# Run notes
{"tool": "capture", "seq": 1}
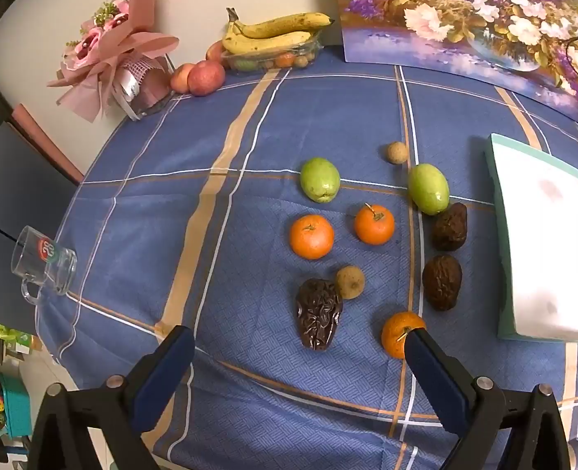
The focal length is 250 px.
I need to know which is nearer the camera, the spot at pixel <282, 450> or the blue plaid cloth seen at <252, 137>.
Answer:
The spot at pixel <282, 450>.
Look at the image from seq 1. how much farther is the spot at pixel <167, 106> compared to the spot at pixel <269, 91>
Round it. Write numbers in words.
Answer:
Eight centimetres.
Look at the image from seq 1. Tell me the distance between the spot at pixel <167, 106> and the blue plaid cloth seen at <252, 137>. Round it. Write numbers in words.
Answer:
Thirty centimetres.
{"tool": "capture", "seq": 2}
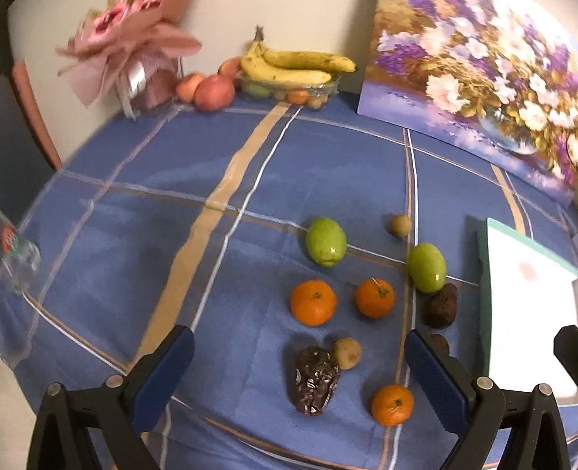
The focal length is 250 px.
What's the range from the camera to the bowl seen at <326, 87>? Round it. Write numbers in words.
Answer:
Thirty-nine centimetres.
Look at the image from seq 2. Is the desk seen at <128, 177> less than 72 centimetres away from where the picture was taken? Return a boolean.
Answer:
True
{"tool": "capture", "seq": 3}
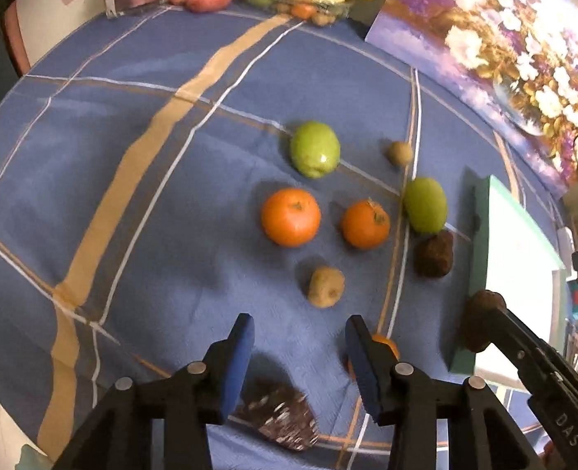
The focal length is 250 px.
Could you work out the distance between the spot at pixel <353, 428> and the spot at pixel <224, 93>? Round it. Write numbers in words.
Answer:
Thirty-two centimetres.
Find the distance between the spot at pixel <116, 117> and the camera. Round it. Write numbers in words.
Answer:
Nineteen centimetres.
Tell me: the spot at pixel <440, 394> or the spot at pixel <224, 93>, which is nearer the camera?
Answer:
The spot at pixel <440, 394>.
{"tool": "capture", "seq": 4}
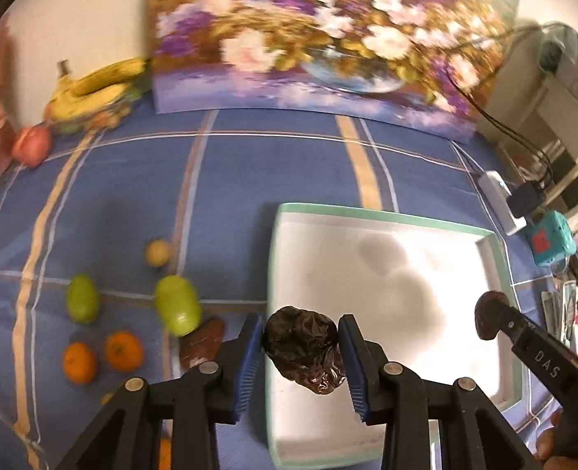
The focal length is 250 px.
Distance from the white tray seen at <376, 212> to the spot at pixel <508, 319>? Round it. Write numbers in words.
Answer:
Seventeen centimetres.
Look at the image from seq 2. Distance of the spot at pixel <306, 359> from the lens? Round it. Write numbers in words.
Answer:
Nineteen centimetres.
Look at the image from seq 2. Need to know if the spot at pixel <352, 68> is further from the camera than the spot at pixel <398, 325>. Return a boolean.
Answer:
True
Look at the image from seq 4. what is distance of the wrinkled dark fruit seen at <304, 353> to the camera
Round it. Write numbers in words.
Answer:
Ten centimetres.
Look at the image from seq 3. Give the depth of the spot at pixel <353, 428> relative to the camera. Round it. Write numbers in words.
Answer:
Fifteen centimetres.
